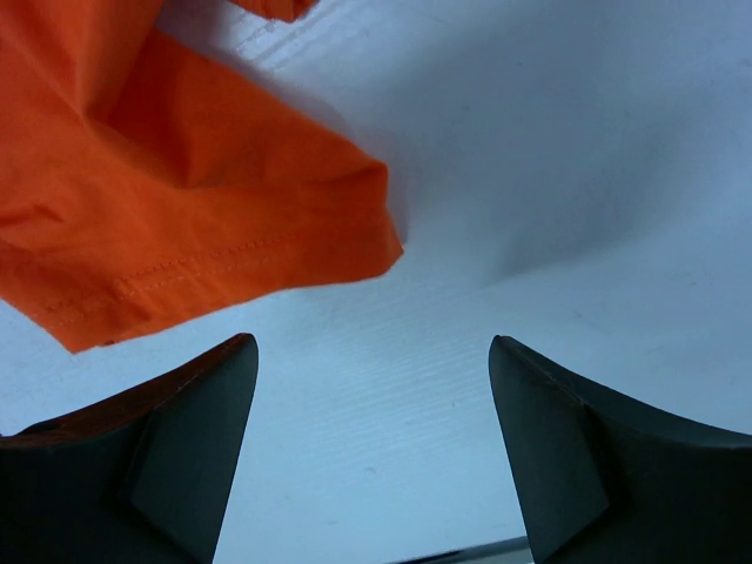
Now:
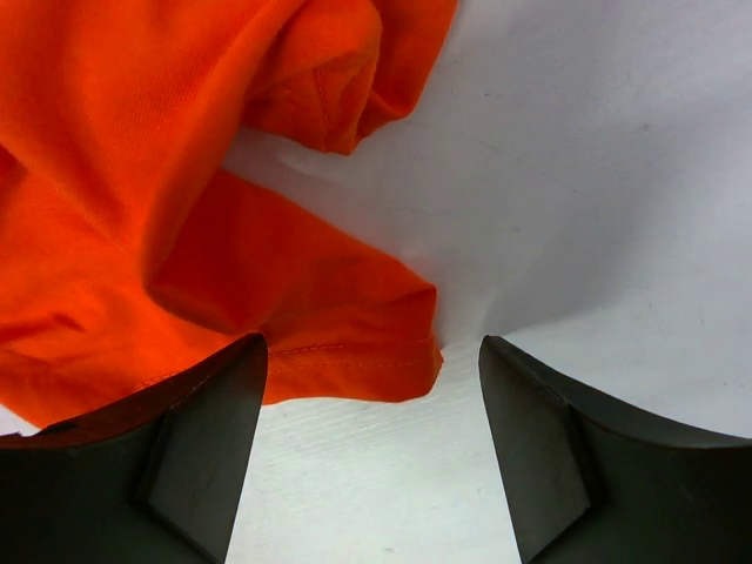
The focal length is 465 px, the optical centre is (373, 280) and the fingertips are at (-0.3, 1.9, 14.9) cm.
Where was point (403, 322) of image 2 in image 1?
[357, 200]
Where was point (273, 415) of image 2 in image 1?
[245, 315]
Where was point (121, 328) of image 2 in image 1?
[97, 221]
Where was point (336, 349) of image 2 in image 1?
[294, 234]
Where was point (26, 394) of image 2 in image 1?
[11, 280]
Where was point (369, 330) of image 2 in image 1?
[322, 210]
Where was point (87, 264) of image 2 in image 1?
[58, 150]
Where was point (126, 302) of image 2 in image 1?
[99, 192]
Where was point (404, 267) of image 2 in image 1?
[352, 144]
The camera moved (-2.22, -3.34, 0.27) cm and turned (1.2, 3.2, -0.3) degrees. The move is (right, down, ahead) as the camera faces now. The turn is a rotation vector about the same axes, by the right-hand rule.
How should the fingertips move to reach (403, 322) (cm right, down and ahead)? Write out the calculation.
In image 1: (357, 200)
Lens distortion: small
Corrected for the turn = (357, 200) rotated by (-1.2, -3.2, 0.3) degrees = (331, 210)
Parallax in y = 210 - 322 = -112 px
Pixels from centre = 210 - 280 = -70 px
Depth = (focal length * move down - pixels from centre * move ahead) / parallax = (465 * (-3.34) - (-70) * 0.27) / (-112) = (-1553.1 - (-18.9)) / (-112) = -1534.2 / (-112) = 13.7 cm
Right of the camera = (x - centre x) * depth / focal length = (403 - 373) * 13.7 / 465 = 0.9 cm
Down from the camera = (y - centre y) * depth / focal length = (322 - 280) * 13.7 / 465 = 1.2 cm
From the fingertips = (right, down, depth) - fingertips = (0.9, 1.2, 13.7) - (-0.3, 1.9, 14.9) = (1.2, -0.7, -1.2) cm
Between the fingers? maybe
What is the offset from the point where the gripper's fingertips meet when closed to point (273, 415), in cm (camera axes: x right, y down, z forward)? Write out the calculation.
In image 1: (245, 315)
Lens distortion: small
Corrected for the turn = (245, 315) rotated by (-1.2, -3.2, 0.3) degrees = (216, 325)
Parallax in y = 325 - 415 = -90 px
Pixels from centre = 325 - 280 = 45 px
Depth = (focal length * move down - pixels from centre * move ahead) / parallax = (465 * (-3.34) - 45 * 0.27) / (-90) = (-1553.1 - 12.15) / (-90) = -1565.25 / (-90) = 17.4 cm
Right of the camera = (x - centre x) * depth / focal length = (273 - 373) * 17.4 / 465 = -3.7 cm
Down from the camera = (y - centre y) * depth / focal length = (415 - 280) * 17.4 / 465 = 5.1 cm
From the fingertips = (right, down, depth) - fingertips = (-3.7, 5.1, 17.4) - (-0.3, 1.9, 14.9) = (-3.4, 3.2, 2.5) cm
Between the fingers? no
